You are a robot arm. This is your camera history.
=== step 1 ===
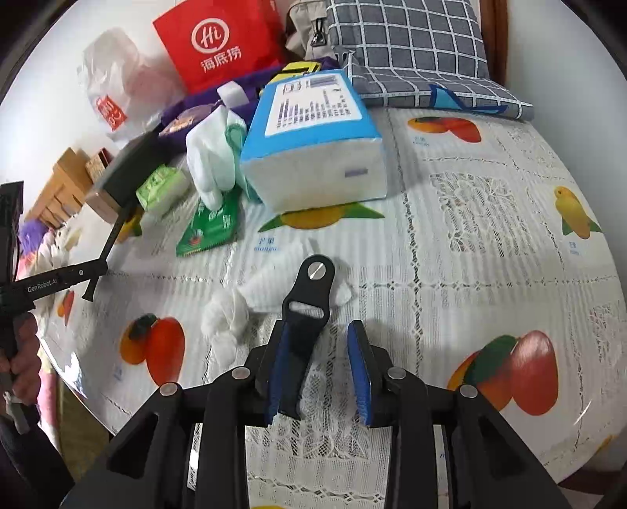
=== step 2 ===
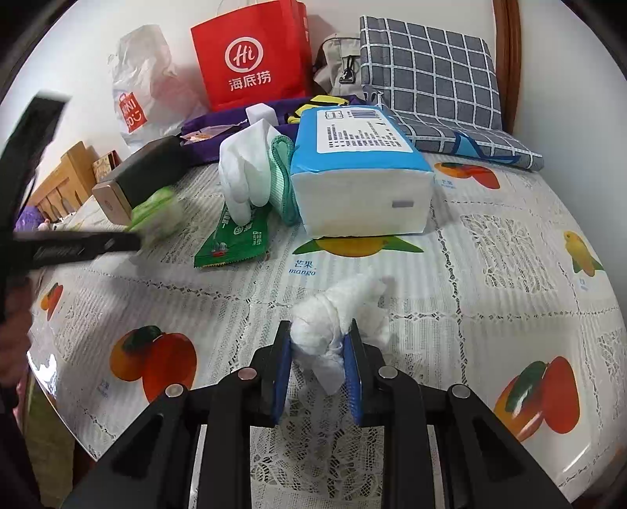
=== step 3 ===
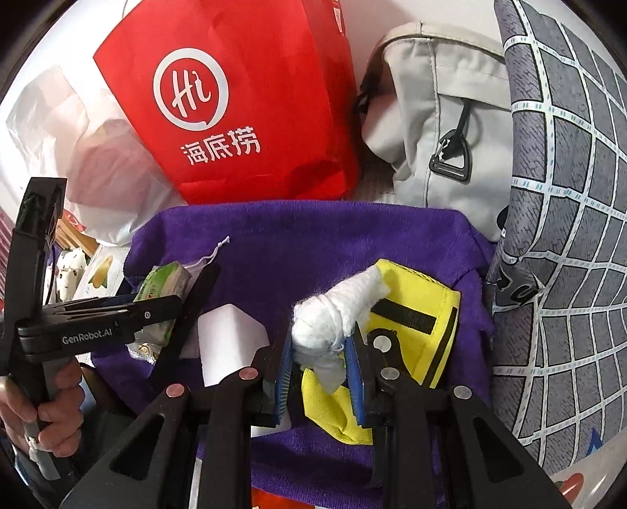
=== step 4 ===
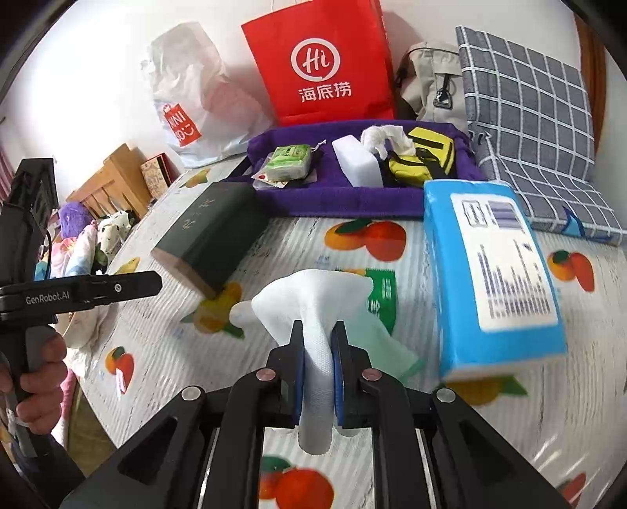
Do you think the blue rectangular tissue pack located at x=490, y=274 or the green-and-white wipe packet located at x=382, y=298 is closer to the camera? blue rectangular tissue pack
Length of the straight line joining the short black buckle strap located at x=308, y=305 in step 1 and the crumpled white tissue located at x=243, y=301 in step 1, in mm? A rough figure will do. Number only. 38
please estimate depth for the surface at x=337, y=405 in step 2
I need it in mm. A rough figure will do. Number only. 101
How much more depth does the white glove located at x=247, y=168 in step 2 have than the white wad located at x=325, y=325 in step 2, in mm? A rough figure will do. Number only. 72
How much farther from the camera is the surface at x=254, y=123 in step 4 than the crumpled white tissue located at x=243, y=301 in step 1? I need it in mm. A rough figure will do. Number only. 277
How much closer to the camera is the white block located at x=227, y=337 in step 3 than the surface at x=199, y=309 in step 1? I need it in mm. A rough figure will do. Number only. 27
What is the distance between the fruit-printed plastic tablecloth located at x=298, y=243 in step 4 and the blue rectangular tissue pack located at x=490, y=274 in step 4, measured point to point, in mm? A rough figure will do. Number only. 190
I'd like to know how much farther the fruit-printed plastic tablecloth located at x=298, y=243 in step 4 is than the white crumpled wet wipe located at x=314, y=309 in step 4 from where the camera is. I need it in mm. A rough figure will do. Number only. 142
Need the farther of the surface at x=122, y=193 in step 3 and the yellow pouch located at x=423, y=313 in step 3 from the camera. surface at x=122, y=193 in step 3
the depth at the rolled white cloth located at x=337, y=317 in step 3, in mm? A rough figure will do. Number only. 108
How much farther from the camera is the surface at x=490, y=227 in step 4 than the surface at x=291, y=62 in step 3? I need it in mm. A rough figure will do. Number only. 22
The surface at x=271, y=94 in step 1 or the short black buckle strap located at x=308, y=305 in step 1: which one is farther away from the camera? surface at x=271, y=94 in step 1
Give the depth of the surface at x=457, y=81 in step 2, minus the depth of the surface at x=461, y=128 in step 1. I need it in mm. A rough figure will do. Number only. 82
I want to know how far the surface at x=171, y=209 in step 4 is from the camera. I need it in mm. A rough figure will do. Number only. 401
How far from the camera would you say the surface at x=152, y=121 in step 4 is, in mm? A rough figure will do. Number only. 578
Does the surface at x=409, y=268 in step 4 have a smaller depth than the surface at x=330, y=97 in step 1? nope
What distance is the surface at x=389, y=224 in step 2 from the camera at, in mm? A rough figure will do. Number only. 161
